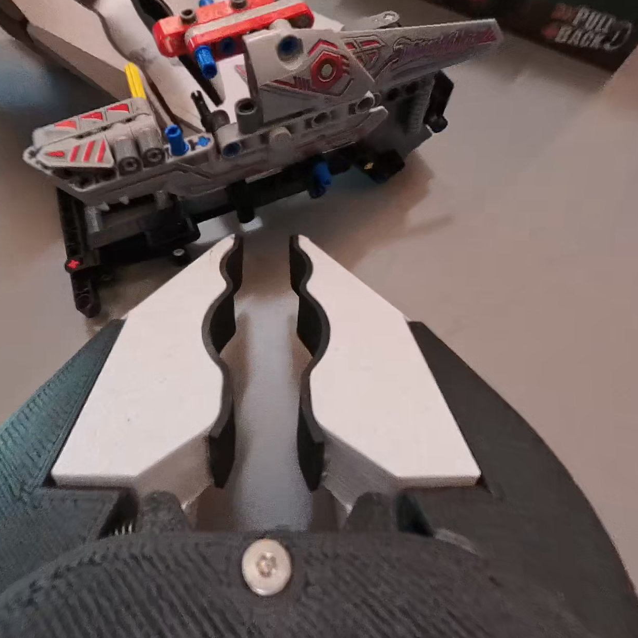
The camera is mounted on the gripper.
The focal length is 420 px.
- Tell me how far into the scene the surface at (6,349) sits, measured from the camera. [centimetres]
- Approximately 15.9 centimetres
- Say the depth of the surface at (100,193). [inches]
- Approximately 4.9 inches
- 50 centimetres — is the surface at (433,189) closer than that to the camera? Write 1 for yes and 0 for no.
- 1
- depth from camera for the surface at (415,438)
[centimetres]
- Approximately 7.4 centimetres
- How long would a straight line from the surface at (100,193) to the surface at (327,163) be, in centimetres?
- Approximately 9.0 centimetres
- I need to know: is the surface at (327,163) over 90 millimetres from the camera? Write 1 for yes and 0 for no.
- 1
